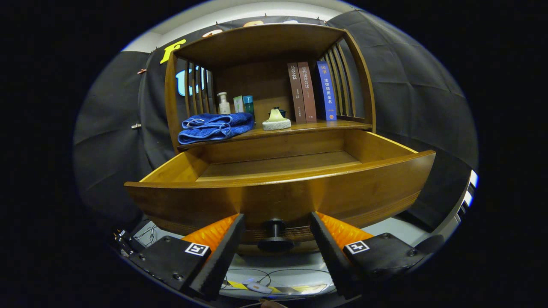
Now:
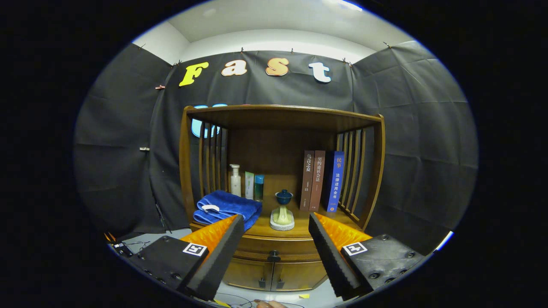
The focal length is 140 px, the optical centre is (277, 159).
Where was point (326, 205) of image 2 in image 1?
[324, 113]
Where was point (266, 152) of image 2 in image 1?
[252, 81]
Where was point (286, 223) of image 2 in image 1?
[280, 120]
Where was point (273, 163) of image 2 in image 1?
[260, 89]
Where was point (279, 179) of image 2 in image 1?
[270, 102]
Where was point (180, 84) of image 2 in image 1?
[161, 61]
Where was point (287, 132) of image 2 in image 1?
[269, 61]
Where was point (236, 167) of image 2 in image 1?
[223, 93]
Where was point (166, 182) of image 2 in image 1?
[163, 152]
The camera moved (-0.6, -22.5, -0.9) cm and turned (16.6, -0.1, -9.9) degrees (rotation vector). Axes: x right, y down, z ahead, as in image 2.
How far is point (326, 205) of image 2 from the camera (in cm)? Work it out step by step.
Match in image 1: (324, 113)
Lens distortion: too large to triangulate
Depth ≈ 50.9 cm
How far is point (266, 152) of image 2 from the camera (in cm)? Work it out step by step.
Match in image 1: (252, 81)
Lens distortion: too large to triangulate
Depth ≈ 67.6 cm
